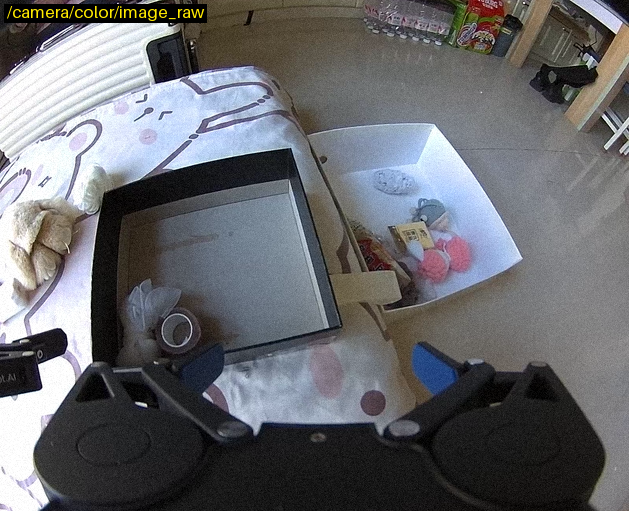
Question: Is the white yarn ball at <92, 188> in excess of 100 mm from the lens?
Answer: yes

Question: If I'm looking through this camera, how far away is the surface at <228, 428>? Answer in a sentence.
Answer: That's 54 mm.

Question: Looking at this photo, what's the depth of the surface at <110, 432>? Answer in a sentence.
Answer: Its depth is about 44 mm.

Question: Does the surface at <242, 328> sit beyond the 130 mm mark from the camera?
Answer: yes

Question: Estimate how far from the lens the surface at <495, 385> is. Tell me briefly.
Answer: About 74 mm from the camera.

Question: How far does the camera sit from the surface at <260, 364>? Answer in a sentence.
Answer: It's about 219 mm away.

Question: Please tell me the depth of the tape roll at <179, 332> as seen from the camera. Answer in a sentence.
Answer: It's 215 mm away.

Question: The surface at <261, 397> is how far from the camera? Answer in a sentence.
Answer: It's roughly 210 mm from the lens.

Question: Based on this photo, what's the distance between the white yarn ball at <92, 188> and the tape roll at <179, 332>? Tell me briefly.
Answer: approx 195 mm

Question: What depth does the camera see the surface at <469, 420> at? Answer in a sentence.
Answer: I'd estimate 53 mm.

